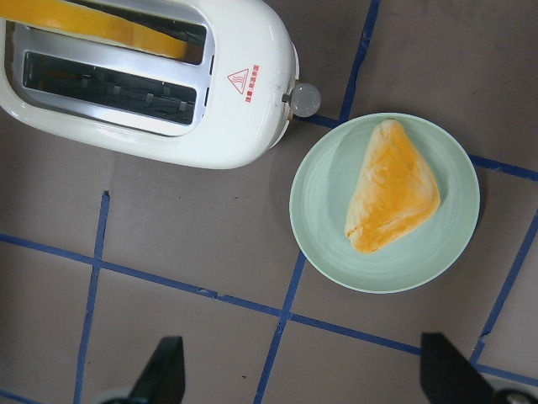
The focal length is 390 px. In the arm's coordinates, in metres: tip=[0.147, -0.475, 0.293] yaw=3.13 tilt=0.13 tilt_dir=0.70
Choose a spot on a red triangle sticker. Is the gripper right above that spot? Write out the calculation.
Red triangle sticker: at (238, 79)
Where the gripper would land: (307, 208)
Error right in the picture ≈ -0.045 m
Error up in the picture ≈ 0.123 m
Picture right, in the arm's axes = (cos(yaw), sin(yaw)) = (cos(3.13), sin(3.13)) = (-1.000, 0.012)
Picture up, in the arm's axes = (-sin(yaw), cos(yaw)) = (-0.012, -1.000)
Move = error right × picture right + error up × picture up = -0.045 × (-1.000, 0.012) + 0.123 × (-0.012, -1.000) = (0.044, -0.124) m
Target = tip + move = (0.147, -0.475) + (0.044, -0.124) = (0.191, -0.599) m
Length of the move = √(0.044² + (-0.124)²) = 0.132 m
Lined up (within 0.02 m)? 0.132 ≥ 0.02, so no
